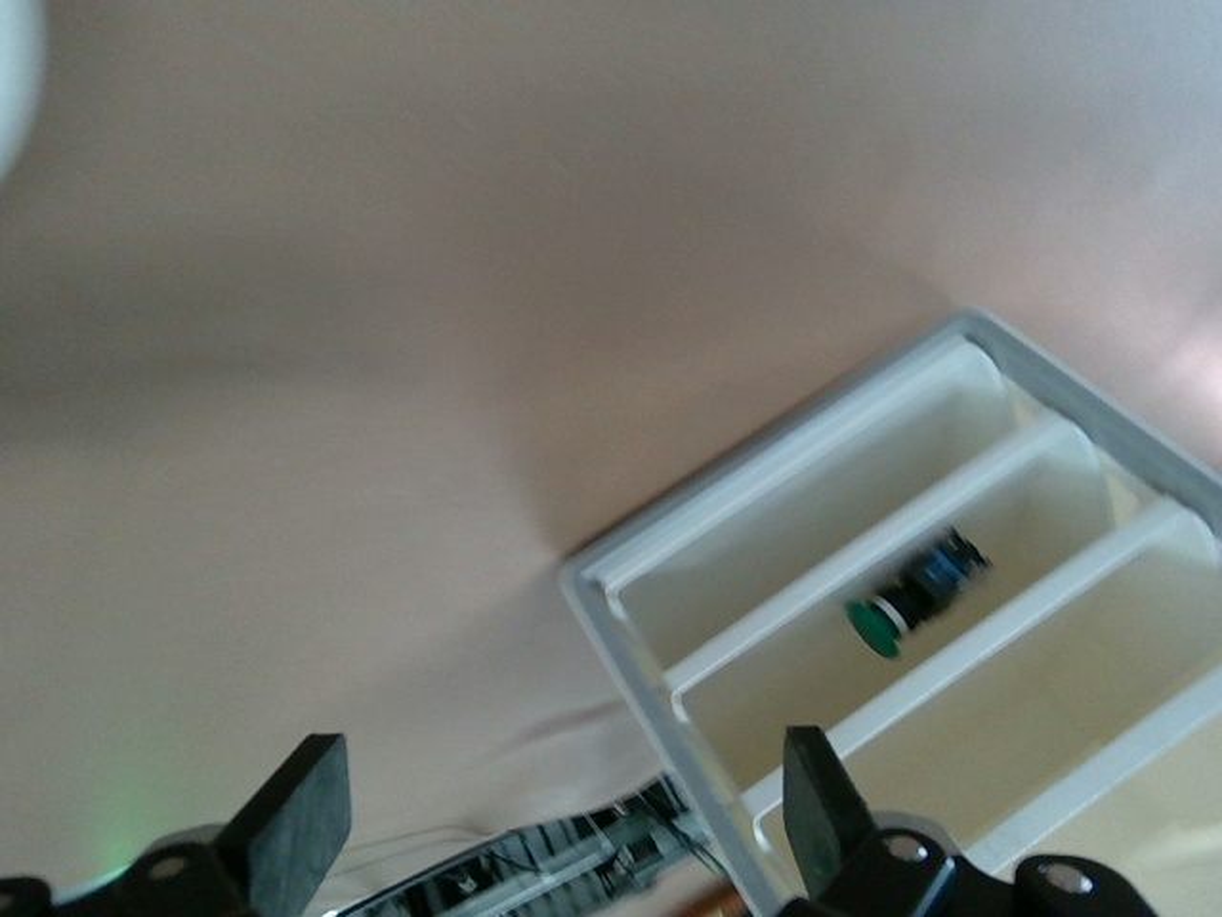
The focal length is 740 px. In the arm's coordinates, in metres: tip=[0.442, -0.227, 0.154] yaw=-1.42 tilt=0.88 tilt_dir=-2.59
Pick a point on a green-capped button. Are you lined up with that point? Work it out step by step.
Green-capped button: at (902, 604)
Where the gripper would land if lowered vertically: (381, 323)
Offset right in the image ≈ 0.211 m
Offset up in the image ≈ -0.195 m
Image right, in the arm's axes = (cos(yaw), sin(yaw)) = (cos(-1.42), sin(-1.42)) = (0.150, -0.989)
Image up, in the arm's axes = (-sin(yaw), cos(yaw)) = (0.989, 0.150)
Move = offset right × image right + offset up × image up = 0.211 × (0.150, -0.989) + (-0.195) × (0.989, 0.150) = (-0.161, -0.238) m
New position = tip + move = (0.442, -0.227) + (-0.161, -0.238) = (0.281, -0.465) m
Length of the move = √((-0.161)² + (-0.238)²) = 0.287 m
Lined up (within 0.02 m)? 0.287 ≥ 0.02, so no
